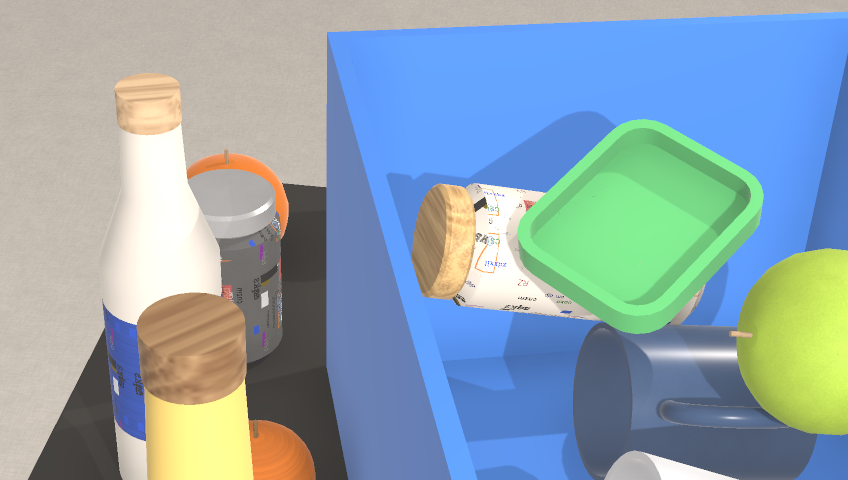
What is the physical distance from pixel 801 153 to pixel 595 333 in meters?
0.190

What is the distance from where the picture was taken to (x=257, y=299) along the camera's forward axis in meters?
0.848

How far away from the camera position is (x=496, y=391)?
85.9 cm

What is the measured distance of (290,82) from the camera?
3212 mm

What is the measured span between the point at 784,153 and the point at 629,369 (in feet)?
0.697

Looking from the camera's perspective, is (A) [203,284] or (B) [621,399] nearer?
(A) [203,284]

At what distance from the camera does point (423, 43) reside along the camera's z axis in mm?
763

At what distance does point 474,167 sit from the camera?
2.658ft

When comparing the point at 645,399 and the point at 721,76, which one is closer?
the point at 645,399

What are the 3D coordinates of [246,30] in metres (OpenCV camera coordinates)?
(-0.419, -0.495, 3.429)

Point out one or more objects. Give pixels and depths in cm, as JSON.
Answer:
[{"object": "tray", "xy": [640, 225], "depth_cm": 69.9}]

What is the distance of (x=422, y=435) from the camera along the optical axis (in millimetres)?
529

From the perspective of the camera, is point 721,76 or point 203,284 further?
point 721,76

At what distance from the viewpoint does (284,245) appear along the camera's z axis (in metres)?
0.987

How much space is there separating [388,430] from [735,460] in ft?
0.644

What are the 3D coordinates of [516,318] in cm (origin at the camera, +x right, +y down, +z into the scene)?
(5.6, 4.7, 87.4)

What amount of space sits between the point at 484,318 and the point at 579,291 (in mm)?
205

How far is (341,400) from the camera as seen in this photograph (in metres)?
0.804
